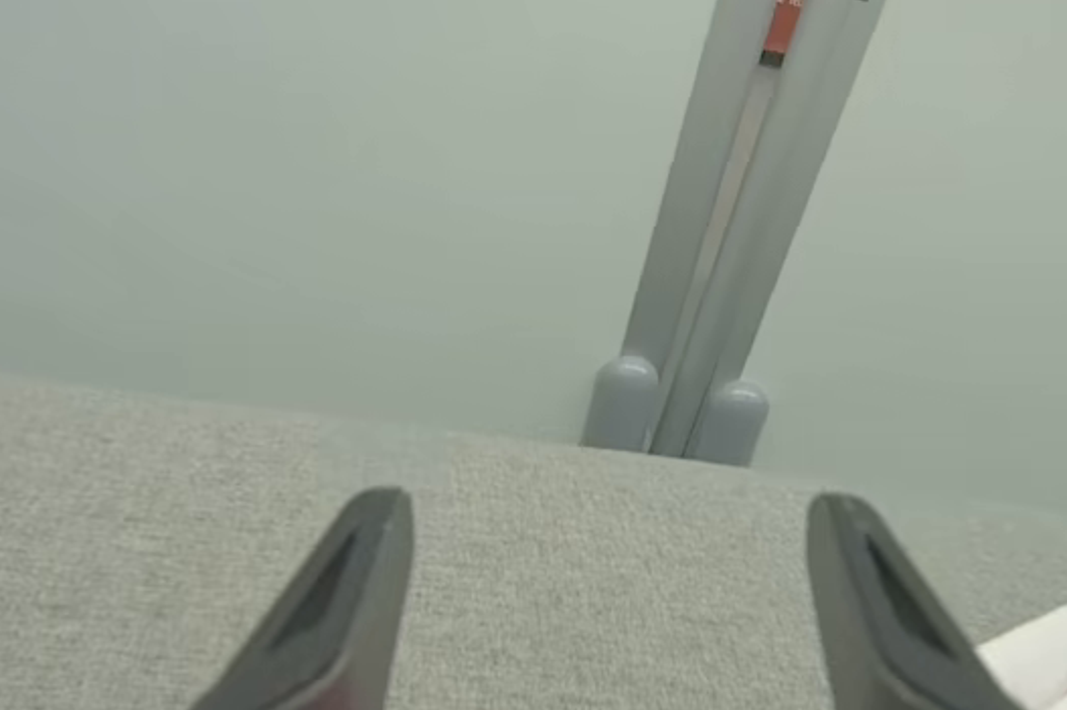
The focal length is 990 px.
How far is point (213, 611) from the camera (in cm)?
20.6
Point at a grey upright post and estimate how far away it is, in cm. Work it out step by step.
Location: (784, 126)
Endpoints: (693, 85), (837, 128)
Size in pixels = sqrt((837 - 693)**2 + (128 - 85)**2) = 150 px
True size ~ 8.0 cm
Depth = focal length * true size / size in pixels = 990 * 8.0 / 150 = 52.8 cm
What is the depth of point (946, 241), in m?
0.564
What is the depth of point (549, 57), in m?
0.495
